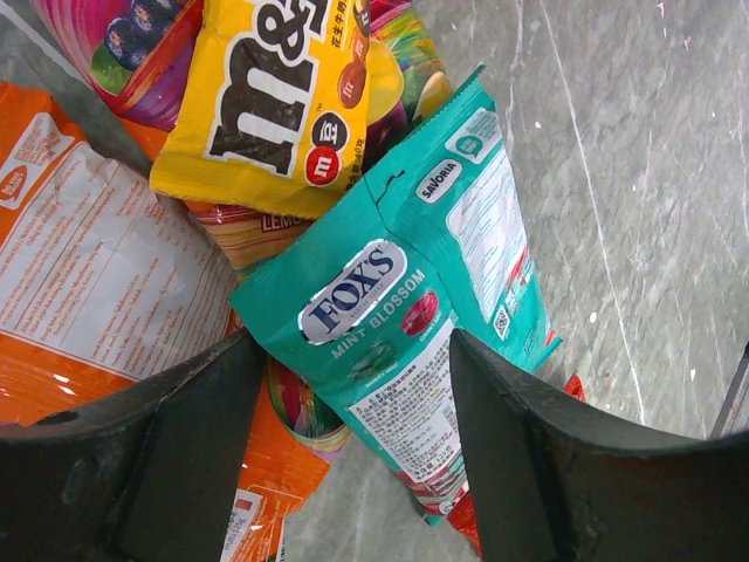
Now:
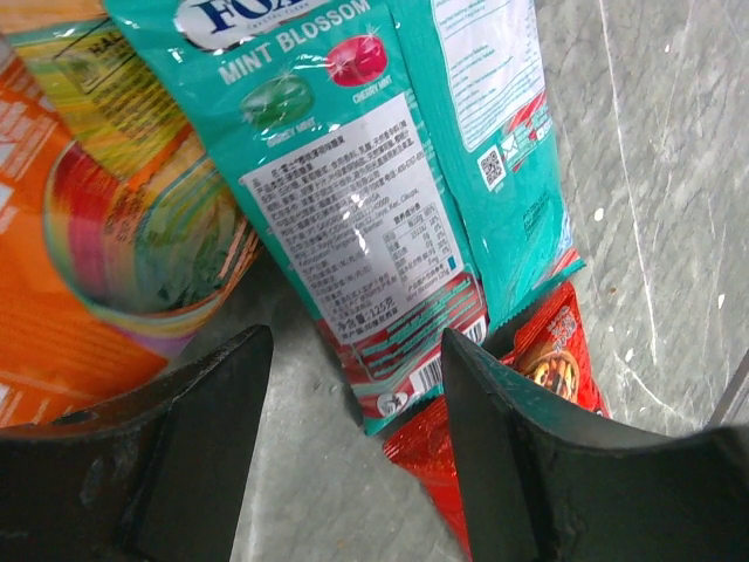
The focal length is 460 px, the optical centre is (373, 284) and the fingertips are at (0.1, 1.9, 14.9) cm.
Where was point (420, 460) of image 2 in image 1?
[469, 527]
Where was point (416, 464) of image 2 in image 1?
[466, 528]
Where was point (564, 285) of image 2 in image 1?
[572, 378]
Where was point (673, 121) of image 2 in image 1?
[643, 239]
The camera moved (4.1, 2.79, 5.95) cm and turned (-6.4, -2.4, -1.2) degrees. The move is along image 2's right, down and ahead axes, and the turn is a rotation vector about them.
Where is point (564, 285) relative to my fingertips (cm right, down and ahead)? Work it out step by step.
Same point in image 1: (572, 378)
Lens distortion: small
Without the rotation = (572, 378) rotated by (6.4, 2.4, 1.2) degrees = (590, 331)
Disparity in y = 331 - 285 = 46 px
Pixels from centre = 331 - 284 = 47 px
Depth = (focal length * move down - pixels from centre * move ahead) / disparity = (460 * 2.79 - 47 * 5.95) / 46 = (1283.4 - 279.65) / 46 = 1003.75 / 46 = 21.8 cm
Right of the camera = (x - centre x) * depth / focal length = (564 - 373) * 21.8 / 460 = 9.1 cm
Down from the camera = (y - centre y) * depth / focal length = (285 - 284) * 21.8 / 460 = 0.0 cm
From the fingertips = (right, down, depth) - fingertips = (9.1, 0.0, 21.8) - (0.1, 1.9, 14.9) = (9.0, -1.9, 6.9) cm
Between the fingers? no
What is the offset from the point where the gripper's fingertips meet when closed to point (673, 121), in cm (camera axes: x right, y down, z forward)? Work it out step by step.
Same point in image 1: (643, 239)
Lens distortion: small
Without the rotation = (643, 239) rotated by (6.4, 2.4, 1.2) degrees = (676, 191)
Disparity in y = 191 - 121 = 70 px
Pixels from centre = 191 - 284 = -93 px
Depth = (focal length * move down - pixels from centre * move ahead) / disparity = (460 * 2.79 - (-93) * 5.95) / 70 = (1283.4 - (-553.35)) / 70 = 1836.75 / 70 = 26.2 cm
Right of the camera: about 17.4 cm
Down from the camera: about -9.4 cm
From the fingertips = (right, down, depth) - fingertips = (17.4, -9.4, 26.2) - (0.1, 1.9, 14.9) = (17.3, -11.3, 11.3) cm
Between the fingers? no
